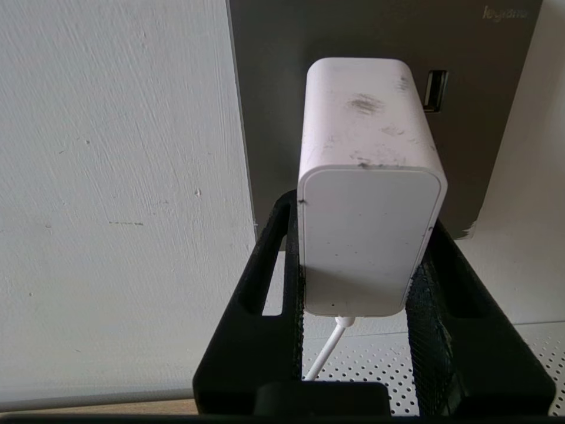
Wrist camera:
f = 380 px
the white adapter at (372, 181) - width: 0.032 m.
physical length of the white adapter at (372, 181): 0.075 m.
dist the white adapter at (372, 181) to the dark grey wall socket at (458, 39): 0.064 m.
